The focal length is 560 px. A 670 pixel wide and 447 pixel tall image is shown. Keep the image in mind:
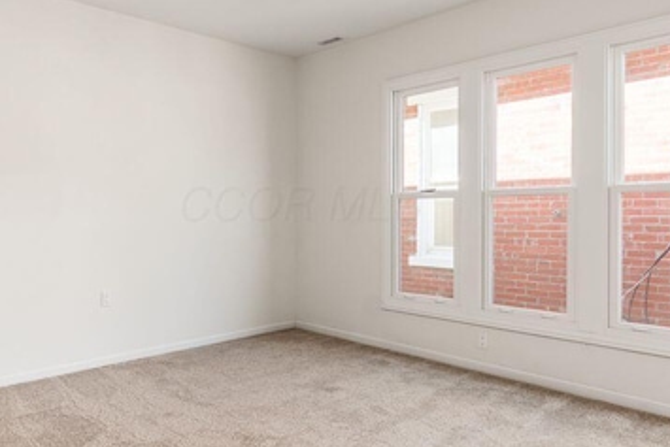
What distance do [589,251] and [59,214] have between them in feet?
11.9

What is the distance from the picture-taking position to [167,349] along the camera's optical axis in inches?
181

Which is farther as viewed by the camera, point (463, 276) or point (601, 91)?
point (463, 276)

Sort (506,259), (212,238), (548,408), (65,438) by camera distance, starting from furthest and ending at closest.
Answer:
(212,238) > (506,259) > (548,408) > (65,438)

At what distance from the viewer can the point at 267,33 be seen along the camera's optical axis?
15.7ft

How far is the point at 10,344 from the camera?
3718 millimetres

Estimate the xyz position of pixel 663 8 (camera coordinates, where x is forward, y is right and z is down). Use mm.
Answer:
(3304, 1875, -1241)

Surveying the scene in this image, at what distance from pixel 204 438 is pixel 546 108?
3.06 meters

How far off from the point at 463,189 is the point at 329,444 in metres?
2.18

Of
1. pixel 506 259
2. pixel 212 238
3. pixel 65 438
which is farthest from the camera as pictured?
pixel 212 238

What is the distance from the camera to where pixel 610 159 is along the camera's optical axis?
3.59 m

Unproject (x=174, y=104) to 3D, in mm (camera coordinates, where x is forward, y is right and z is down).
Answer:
(4636, -1367, -1010)

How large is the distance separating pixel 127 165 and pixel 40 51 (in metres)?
1.02

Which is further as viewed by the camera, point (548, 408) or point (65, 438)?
point (548, 408)

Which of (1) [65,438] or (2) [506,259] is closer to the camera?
(1) [65,438]

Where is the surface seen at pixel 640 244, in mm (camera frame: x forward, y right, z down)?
(3565, 1856, 120)

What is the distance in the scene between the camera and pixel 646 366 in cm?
344

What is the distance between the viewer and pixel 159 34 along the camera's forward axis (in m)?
4.50

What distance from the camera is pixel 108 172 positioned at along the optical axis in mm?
4219

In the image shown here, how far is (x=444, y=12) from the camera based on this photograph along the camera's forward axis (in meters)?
4.34

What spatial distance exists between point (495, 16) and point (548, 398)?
262cm

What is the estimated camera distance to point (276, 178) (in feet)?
17.9

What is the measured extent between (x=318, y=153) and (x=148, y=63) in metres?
1.78
